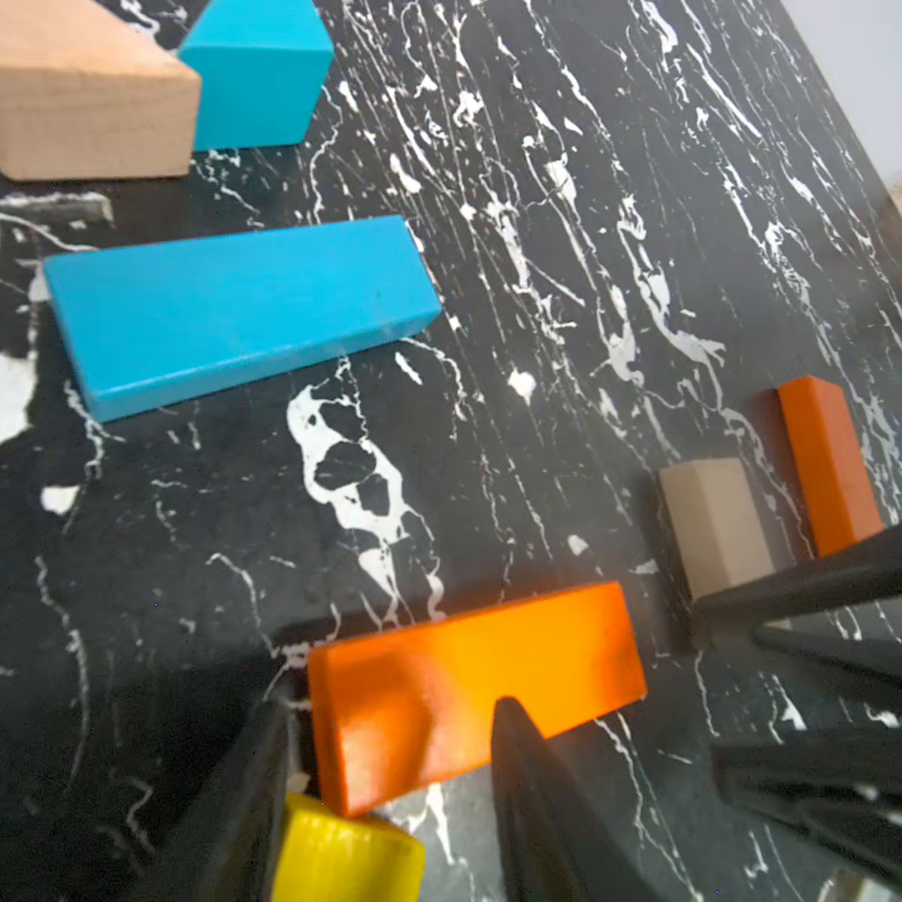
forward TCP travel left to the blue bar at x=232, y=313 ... 2.0 in
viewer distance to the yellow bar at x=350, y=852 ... 3.6 in
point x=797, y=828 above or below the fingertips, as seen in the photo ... below
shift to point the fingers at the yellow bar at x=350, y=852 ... left by 0.3 in, down by 0.7 in
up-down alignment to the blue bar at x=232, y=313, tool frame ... up by 2.4 in
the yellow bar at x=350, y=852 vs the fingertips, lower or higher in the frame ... lower
